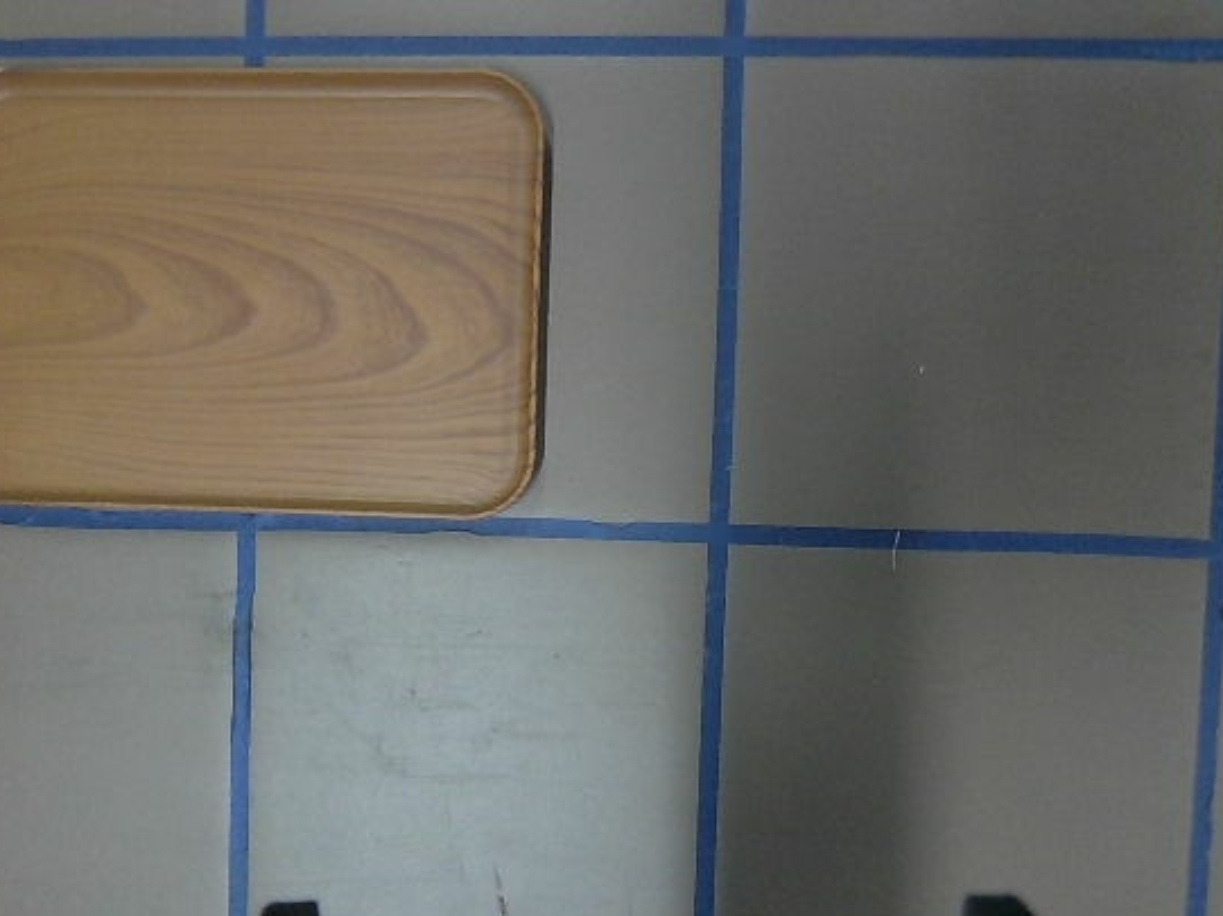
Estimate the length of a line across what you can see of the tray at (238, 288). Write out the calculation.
True size ≈ 22.1 cm
Edge pixels: (239, 507), (247, 70)
Size in pixels = √((247 - 239)² + (507 - 70)²) = 437 px
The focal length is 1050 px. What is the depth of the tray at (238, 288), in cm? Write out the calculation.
Distance = focal length × true size / size in pixels = 1050 × 22.1 / 437 = 53.1 cm
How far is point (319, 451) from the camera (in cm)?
53.4
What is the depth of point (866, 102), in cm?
51.0
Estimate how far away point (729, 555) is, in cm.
52.3
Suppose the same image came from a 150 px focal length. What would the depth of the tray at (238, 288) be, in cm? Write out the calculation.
Distance = focal length × true size / size in pixels = 150 × 22.1 / 437 = 7.6 cm
